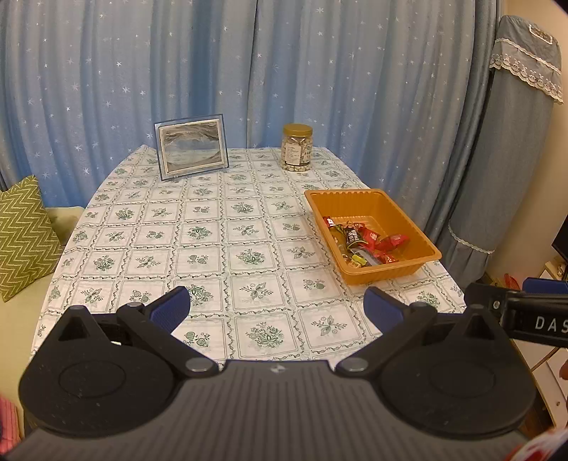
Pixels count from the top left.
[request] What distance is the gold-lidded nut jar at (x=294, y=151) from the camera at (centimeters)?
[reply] 81.5
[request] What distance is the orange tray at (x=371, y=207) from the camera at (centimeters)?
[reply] 65.1
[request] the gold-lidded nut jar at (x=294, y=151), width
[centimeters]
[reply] 9.9
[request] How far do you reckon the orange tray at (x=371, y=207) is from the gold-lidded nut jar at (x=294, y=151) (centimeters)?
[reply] 31.1
